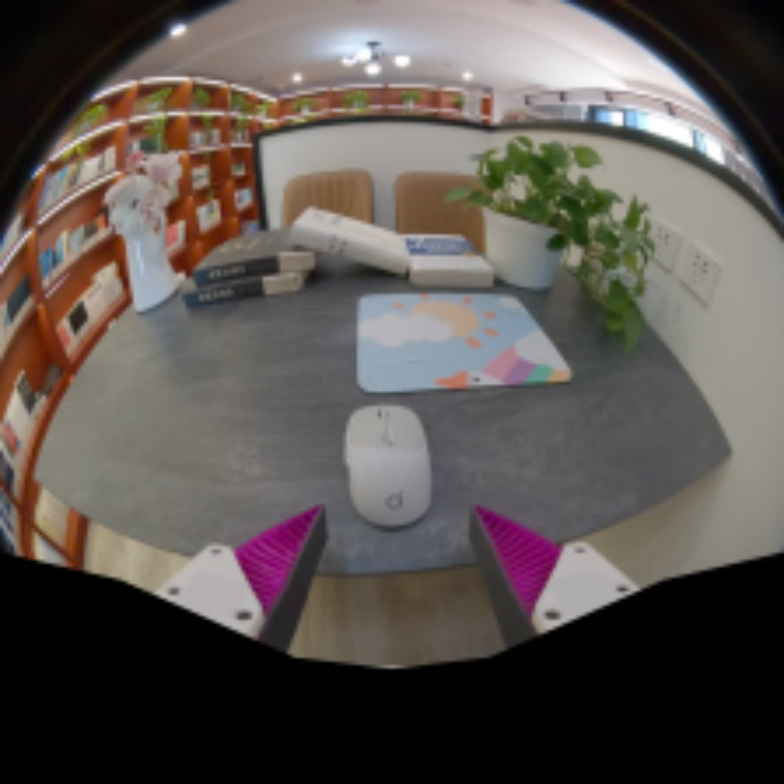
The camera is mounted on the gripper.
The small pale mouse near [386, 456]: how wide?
Around 5.8 cm
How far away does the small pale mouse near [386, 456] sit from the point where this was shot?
Around 21.3 cm
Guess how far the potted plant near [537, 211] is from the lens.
Around 32.9 cm
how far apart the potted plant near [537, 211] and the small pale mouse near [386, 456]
Around 37.2 cm
